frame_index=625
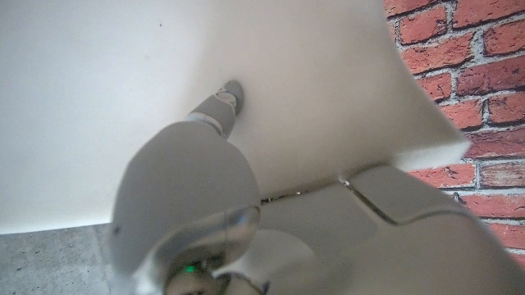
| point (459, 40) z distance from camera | 41.1 cm |
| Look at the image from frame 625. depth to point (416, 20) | 43.2 cm |
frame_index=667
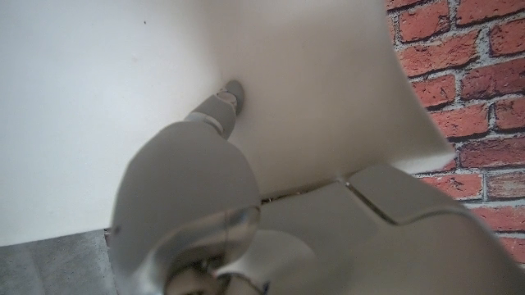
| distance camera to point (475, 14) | 35.8 cm |
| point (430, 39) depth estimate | 38.4 cm |
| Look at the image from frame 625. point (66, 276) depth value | 75.2 cm |
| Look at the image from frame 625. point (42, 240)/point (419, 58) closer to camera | Point (419, 58) |
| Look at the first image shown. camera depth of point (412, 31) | 43.9 cm |
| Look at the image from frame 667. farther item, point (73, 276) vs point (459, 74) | Point (73, 276) |
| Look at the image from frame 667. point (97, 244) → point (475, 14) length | 142.3 cm |
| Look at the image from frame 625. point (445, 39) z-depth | 41.9 cm |
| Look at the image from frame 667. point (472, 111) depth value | 38.1 cm |
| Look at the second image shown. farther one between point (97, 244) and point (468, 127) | Point (97, 244) |
